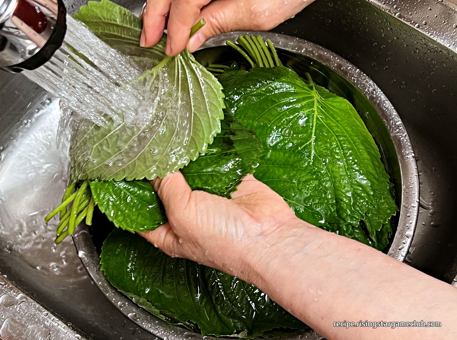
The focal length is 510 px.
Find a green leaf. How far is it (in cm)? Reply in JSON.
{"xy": [190, 290], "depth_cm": 29.0}
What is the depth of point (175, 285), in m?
0.290
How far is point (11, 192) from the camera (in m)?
0.335
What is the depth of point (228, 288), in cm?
28.7
